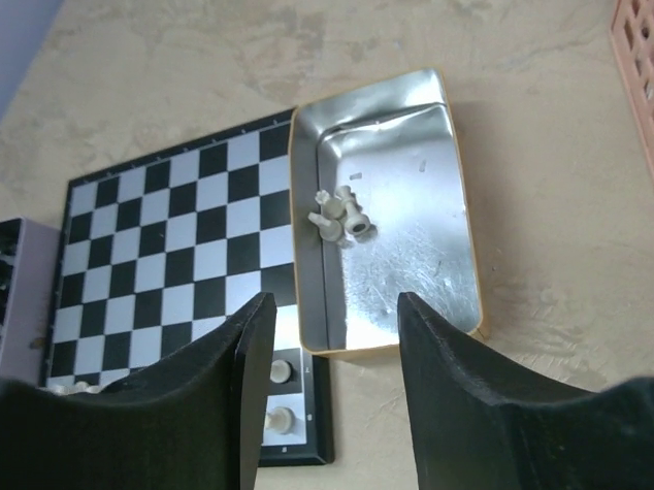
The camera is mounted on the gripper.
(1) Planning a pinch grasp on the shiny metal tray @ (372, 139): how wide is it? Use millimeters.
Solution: 123 mm.
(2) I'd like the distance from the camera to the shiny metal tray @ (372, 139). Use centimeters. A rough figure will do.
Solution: 36 cm.
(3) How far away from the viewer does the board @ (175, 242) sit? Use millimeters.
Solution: 389 mm.
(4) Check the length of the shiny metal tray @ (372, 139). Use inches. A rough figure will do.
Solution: 7 in.
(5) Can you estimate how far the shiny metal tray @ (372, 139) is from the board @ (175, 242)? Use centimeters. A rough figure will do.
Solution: 19 cm.
